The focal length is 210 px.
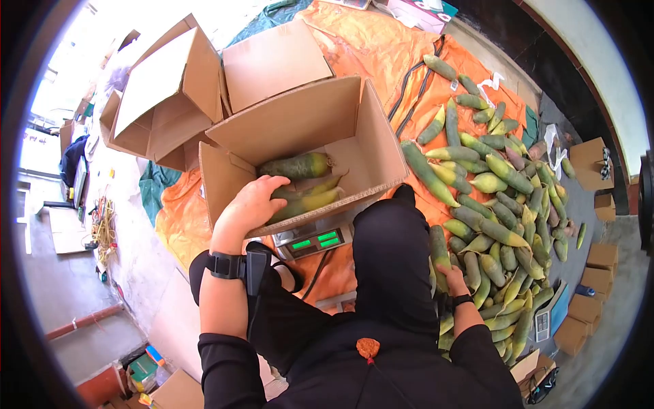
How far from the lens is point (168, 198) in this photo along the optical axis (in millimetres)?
695

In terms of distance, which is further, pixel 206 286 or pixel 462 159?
pixel 462 159

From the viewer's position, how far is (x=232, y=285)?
0.854 ft

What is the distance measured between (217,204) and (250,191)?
0.373 feet

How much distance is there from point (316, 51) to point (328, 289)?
2.750 feet

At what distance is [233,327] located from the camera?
249 mm

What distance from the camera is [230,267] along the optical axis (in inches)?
10.09

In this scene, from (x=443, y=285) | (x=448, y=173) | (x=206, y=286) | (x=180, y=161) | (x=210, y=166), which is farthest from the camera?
(x=180, y=161)

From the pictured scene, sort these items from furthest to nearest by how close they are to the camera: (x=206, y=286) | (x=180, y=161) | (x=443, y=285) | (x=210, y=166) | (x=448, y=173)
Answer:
(x=180, y=161), (x=448, y=173), (x=443, y=285), (x=210, y=166), (x=206, y=286)

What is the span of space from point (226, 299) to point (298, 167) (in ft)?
1.226

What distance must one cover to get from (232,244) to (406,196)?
0.591 metres

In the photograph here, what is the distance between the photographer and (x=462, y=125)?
28.78 inches

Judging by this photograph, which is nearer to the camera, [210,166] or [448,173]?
[210,166]

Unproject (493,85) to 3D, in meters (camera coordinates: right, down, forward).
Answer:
(0.821, -0.623, 0.736)

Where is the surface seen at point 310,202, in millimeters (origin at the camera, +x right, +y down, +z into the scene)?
(-64, -6, 501)

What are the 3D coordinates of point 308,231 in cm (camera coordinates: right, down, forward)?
(-8.3, 7.8, 60.3)

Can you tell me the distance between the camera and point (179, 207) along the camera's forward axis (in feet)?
2.391

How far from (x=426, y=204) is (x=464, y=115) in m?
0.452

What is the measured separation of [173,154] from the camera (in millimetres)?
651

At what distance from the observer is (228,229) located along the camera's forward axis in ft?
0.875

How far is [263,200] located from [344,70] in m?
0.741

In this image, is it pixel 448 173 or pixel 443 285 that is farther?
pixel 448 173

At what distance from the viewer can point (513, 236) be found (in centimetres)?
52.1
